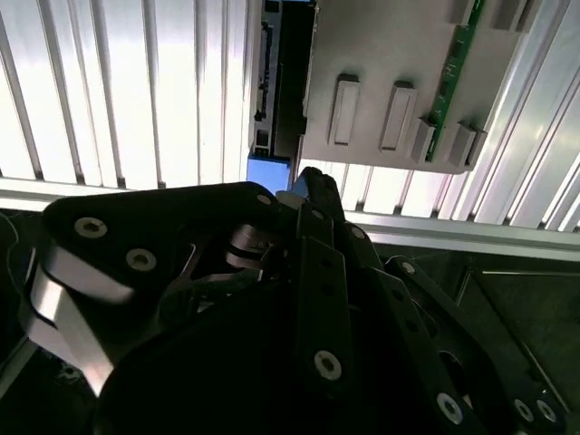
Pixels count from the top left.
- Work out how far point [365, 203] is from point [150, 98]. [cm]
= 22.3
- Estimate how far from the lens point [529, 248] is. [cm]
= 38.7
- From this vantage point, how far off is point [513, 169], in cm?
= 34.1
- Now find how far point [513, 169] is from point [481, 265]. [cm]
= 103.9
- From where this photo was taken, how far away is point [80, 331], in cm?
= 7.2
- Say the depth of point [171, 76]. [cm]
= 30.0
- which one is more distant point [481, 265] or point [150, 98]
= point [481, 265]
